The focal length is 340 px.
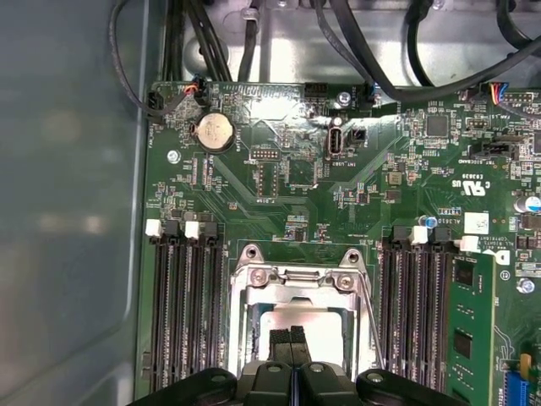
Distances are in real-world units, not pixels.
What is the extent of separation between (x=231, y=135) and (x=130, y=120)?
53 millimetres

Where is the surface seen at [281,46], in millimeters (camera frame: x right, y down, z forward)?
(8, -98, 204)

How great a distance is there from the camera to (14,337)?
10.5cm

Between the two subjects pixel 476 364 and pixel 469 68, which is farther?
pixel 469 68

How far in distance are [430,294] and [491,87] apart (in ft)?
0.359

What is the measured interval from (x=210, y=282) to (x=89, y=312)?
6.0 cm

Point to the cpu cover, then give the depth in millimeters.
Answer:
(300,277), 179 millimeters

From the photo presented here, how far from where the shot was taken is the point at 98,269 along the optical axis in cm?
15.1

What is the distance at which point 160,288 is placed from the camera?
0.183m

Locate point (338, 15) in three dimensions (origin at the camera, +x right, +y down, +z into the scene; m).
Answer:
(0.027, -0.074, 0.130)

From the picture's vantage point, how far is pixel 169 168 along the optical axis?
0.624 ft

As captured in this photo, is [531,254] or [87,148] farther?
[531,254]

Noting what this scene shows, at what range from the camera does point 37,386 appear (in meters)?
0.116

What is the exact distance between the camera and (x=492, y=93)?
0.543ft

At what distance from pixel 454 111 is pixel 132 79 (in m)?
0.175

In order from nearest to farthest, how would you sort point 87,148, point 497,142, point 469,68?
1. point 87,148
2. point 497,142
3. point 469,68

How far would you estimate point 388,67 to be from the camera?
7.85 inches

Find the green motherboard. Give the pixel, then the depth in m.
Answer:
[288,178], 0.187 m

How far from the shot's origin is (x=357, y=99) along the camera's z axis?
0.615ft
